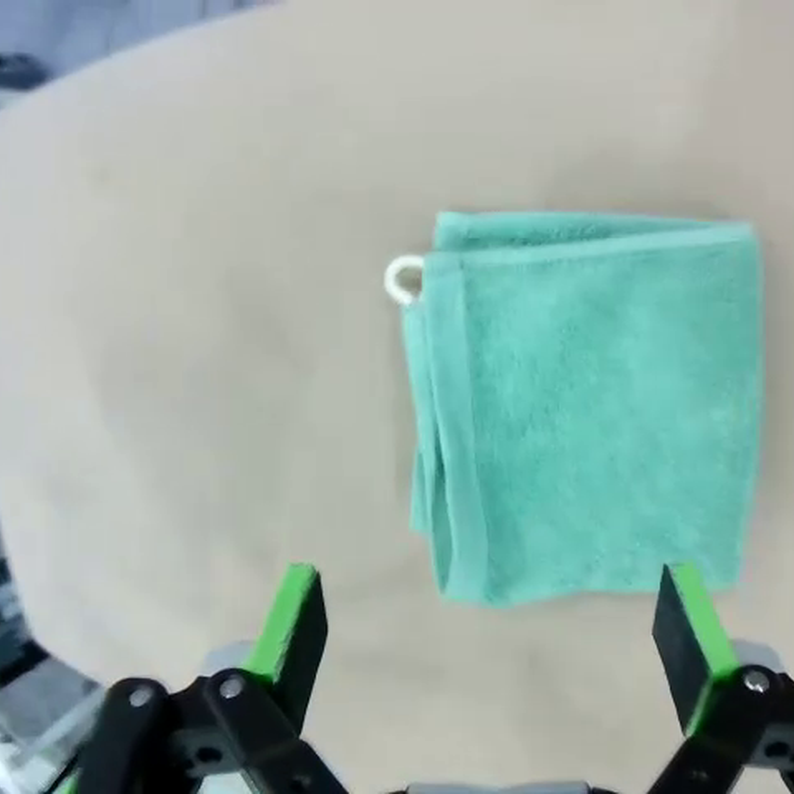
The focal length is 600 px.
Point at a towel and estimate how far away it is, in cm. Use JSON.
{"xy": [591, 406], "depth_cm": 30.2}
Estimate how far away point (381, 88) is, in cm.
29.1
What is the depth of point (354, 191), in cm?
31.0
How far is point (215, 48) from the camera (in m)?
0.310
